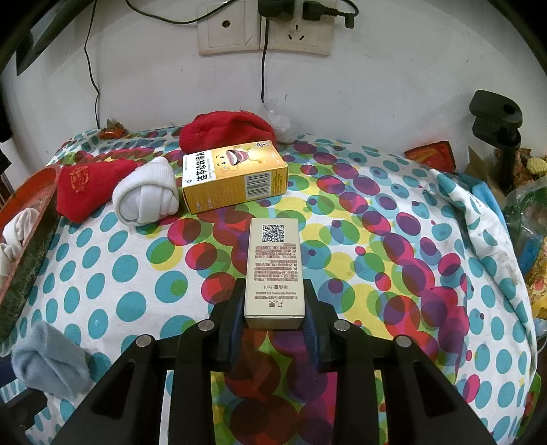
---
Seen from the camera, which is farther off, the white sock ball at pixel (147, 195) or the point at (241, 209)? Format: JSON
{"estimate": "point at (241, 209)"}
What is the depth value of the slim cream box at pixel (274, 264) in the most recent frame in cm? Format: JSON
{"estimate_cm": 10.8}
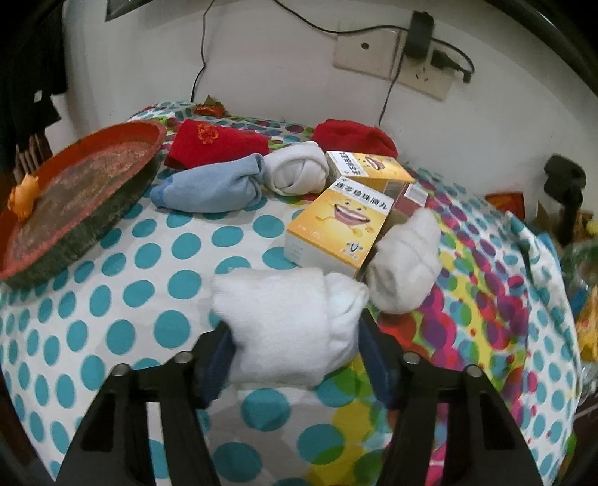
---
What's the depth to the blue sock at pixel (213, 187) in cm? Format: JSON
{"estimate_cm": 15.7}
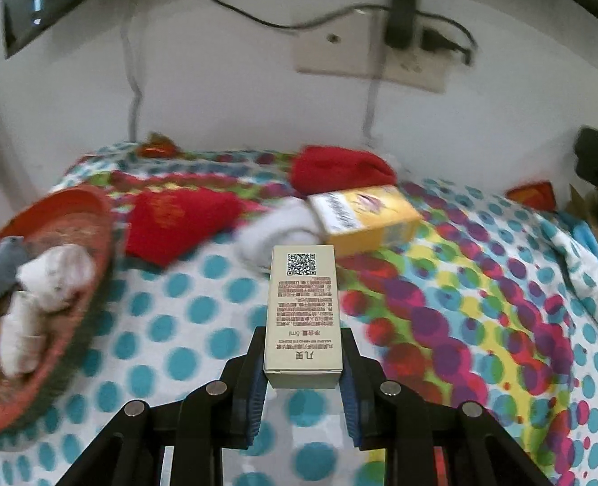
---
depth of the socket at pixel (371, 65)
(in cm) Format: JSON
{"estimate_cm": 24.7}
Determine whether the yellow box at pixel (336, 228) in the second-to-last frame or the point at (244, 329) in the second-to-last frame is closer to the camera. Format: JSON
{"estimate": "point at (244, 329) in the second-to-last frame"}
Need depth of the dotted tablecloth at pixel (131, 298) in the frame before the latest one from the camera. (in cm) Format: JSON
{"estimate_cm": 12.3}
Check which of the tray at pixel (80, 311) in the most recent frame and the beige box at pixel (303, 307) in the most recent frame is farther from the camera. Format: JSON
{"estimate": "tray"}
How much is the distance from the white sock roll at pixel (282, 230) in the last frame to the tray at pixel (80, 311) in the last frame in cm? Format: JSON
{"estimate_cm": 15.4}
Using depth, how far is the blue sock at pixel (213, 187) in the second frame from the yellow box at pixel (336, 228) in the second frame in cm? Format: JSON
{"estimate_cm": 9.4}
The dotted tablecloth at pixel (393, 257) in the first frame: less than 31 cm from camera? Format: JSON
{"estimate": true}
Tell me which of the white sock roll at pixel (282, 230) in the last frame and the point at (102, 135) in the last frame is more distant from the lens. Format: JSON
{"estimate": "point at (102, 135) in the last frame"}
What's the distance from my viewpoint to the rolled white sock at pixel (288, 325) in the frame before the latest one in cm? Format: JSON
{"estimate_cm": 9.3}
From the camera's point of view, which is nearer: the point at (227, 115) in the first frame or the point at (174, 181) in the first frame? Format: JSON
{"estimate": "point at (174, 181) in the first frame"}
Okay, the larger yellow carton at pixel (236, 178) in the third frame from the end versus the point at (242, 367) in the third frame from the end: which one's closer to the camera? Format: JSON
{"estimate": "point at (242, 367) in the third frame from the end"}
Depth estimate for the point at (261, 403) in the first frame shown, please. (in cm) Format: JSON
{"estimate_cm": 8.3}
